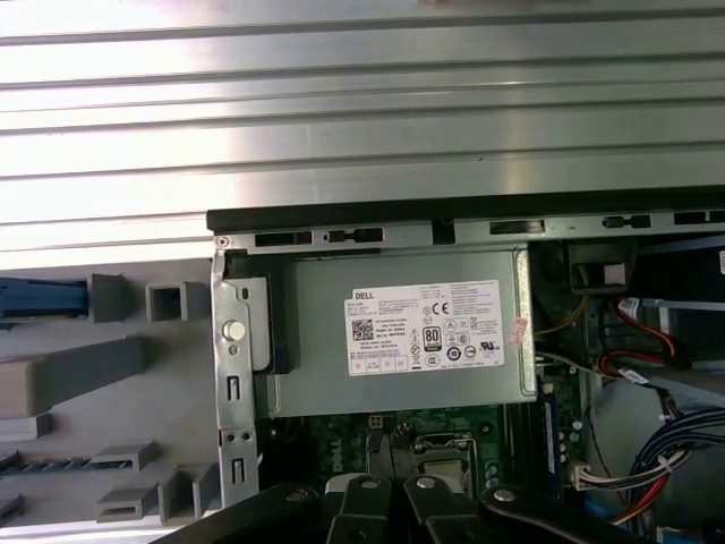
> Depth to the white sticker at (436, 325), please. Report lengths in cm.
22.1 centimeters.
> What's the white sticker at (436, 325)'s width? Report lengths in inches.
1.6 inches.
